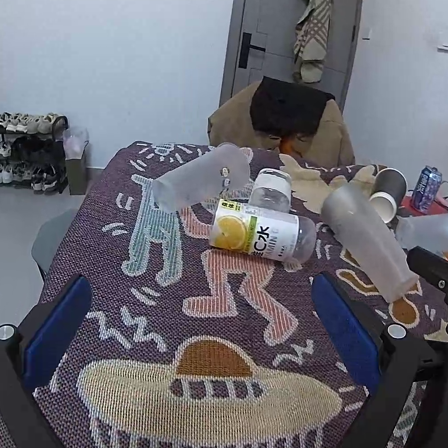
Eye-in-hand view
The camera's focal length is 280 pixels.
To slide the dark paper cup away from the centre of the photo, which side of it should I push, right or left?
A. right
B. left
-> B.
Someone faces the lens and wants the lemon-labelled bottle seen at (282, 236). Starting from the dark paper cup, which way should they reach, their right or left?
A. right
B. left
-> A.
